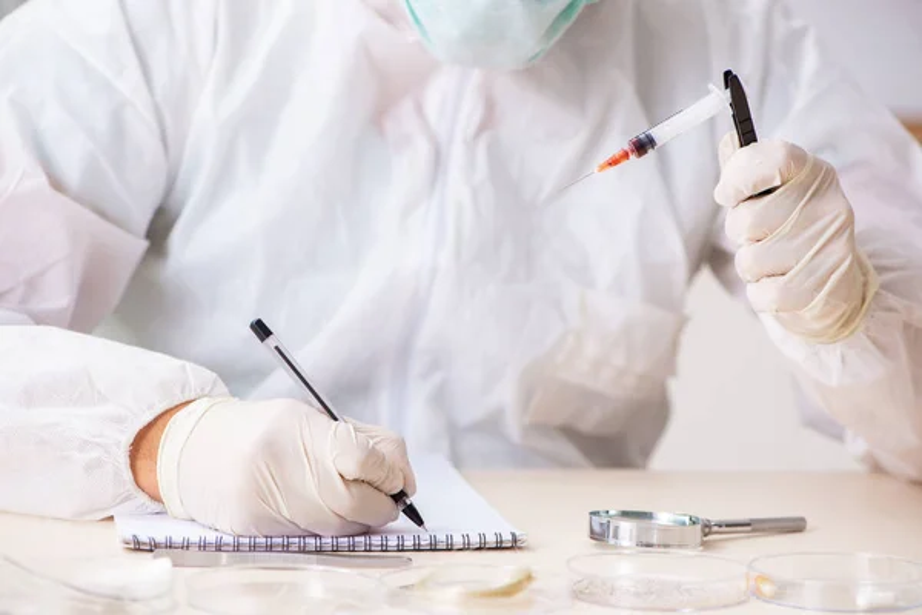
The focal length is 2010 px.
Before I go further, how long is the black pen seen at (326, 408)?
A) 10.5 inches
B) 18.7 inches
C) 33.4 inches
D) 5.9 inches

D

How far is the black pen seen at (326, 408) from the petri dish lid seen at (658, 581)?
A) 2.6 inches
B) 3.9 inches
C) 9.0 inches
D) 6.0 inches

C

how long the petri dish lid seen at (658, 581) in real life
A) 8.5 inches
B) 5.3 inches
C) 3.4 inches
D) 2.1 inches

C

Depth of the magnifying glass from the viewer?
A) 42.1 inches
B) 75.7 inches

A

